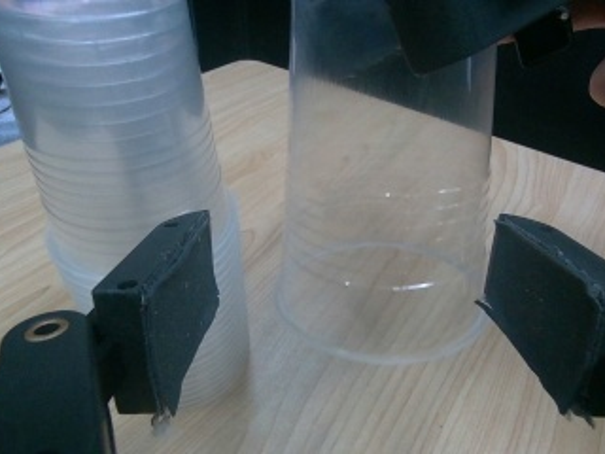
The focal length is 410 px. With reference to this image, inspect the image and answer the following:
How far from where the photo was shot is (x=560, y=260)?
7.7 centimetres

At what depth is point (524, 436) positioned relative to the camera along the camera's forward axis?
193 mm

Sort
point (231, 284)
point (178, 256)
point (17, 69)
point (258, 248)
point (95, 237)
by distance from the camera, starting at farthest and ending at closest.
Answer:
point (258, 248), point (231, 284), point (95, 237), point (17, 69), point (178, 256)

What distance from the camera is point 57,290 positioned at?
0.250m

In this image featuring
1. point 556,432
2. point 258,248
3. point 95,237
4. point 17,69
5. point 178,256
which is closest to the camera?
point 178,256

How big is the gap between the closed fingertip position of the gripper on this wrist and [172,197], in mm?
61

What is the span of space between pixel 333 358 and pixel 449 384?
0.061 meters

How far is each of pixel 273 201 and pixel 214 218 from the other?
17.7 cm

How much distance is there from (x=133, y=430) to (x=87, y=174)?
0.130 meters

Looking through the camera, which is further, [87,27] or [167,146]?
[167,146]

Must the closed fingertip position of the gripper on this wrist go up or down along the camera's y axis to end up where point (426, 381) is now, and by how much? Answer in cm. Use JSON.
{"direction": "down", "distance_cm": 7.4}

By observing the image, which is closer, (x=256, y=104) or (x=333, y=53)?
(x=333, y=53)

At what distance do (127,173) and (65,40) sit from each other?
0.037 metres

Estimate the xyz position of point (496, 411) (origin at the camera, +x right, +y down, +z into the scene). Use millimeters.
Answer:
(97, 93, 202)

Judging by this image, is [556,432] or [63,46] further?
[556,432]

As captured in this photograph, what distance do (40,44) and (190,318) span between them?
7.6 cm

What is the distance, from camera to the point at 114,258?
13.6 cm

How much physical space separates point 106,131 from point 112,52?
2.1 centimetres

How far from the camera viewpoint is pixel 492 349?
0.229 metres

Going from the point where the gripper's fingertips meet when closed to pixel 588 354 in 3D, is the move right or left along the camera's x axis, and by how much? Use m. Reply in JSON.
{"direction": "right", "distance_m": 0.036}

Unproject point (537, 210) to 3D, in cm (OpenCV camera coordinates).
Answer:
(19.5, -1.3, 33.3)

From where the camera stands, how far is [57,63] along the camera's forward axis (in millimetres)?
102

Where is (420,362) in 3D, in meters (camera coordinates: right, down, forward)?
(0.064, 0.073, 0.220)

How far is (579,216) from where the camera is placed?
329 millimetres

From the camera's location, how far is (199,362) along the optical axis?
17.8 cm

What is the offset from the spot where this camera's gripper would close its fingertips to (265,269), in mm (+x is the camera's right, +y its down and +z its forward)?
(-37, 21, 157)

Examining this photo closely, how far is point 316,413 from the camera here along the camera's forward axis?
198 mm
